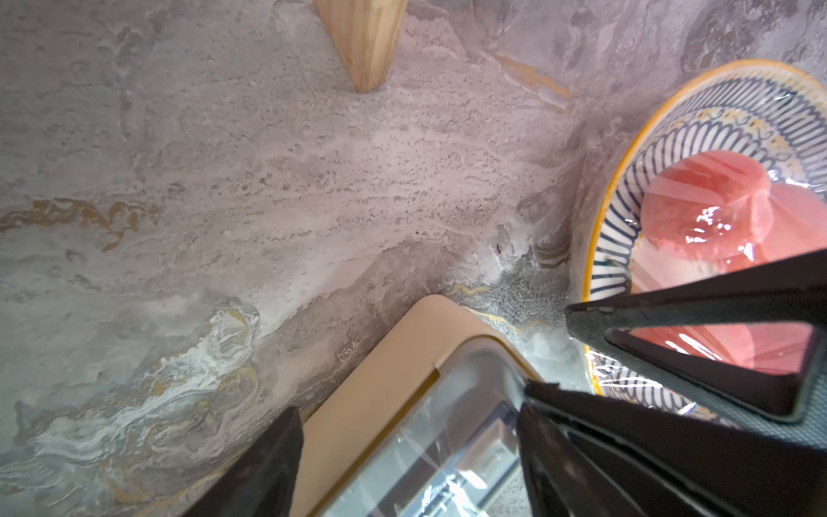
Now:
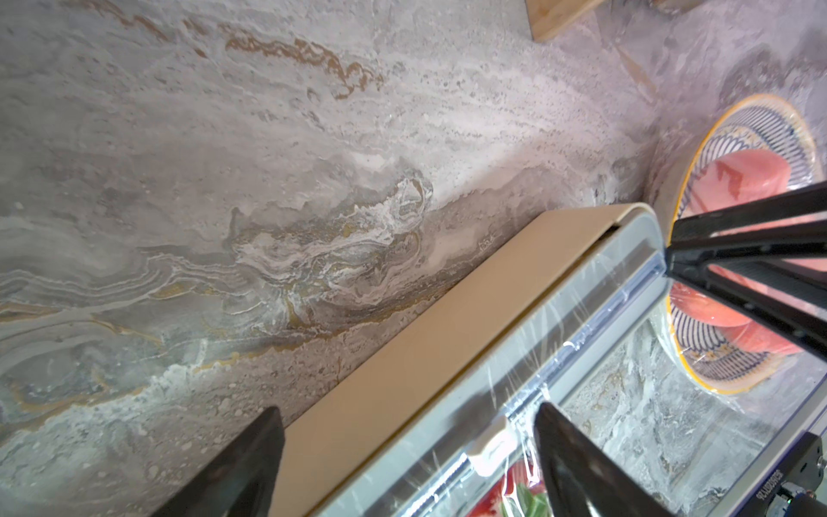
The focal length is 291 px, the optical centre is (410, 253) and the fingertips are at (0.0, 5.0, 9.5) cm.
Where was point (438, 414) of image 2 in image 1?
out of view
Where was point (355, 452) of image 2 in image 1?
out of view
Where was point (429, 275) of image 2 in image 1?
[278, 407]
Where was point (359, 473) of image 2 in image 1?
out of view
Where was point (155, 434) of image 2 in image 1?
out of view
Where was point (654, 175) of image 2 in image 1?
[578, 206]
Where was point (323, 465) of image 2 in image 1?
out of view
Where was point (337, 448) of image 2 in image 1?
out of view
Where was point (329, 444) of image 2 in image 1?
out of view
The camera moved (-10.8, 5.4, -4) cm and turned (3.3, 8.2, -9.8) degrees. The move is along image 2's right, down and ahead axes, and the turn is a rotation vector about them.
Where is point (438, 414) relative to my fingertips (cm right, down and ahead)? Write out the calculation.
Same point in image 1: out of view, so can't triangulate
Depth ≈ 10.7 cm
Right of the camera ≈ 1.1 cm
Down from the camera ≈ 5.6 cm
Offset = (right, down, depth) - fingertips = (1.1, 5.6, 10.7) - (0.0, 5.0, 9.5) = (1.1, 0.6, 1.2) cm
Is that point where the fingertips would close? maybe
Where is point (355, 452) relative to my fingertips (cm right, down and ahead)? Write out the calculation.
Same point in image 1: out of view, so can't triangulate
Depth ≈ 11.0 cm
Right of the camera ≈ -2.1 cm
Down from the camera ≈ 7.0 cm
Offset = (right, down, depth) - fingertips = (-2.1, 7.0, 11.0) - (0.0, 5.0, 9.5) = (-2.1, 2.0, 1.5) cm
Is that point where the fingertips would close? no
